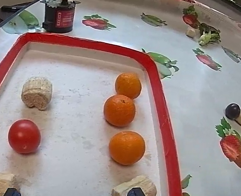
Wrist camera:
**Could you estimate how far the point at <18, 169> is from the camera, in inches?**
6.7

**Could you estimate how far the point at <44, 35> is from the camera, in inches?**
12.2

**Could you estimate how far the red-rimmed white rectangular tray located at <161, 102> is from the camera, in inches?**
10.6

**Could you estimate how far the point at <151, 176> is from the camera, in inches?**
8.3

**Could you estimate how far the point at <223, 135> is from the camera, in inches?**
11.8

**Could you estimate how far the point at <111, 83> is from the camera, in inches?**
11.9

